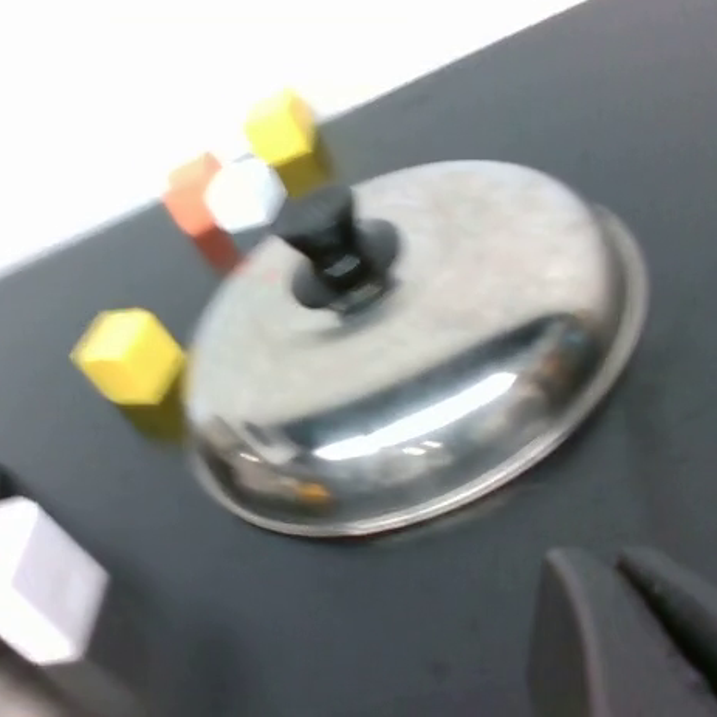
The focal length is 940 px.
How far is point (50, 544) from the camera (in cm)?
40.1
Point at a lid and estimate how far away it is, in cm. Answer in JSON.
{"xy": [435, 330], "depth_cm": 37.0}
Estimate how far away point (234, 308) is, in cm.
46.0
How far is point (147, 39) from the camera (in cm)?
64.0
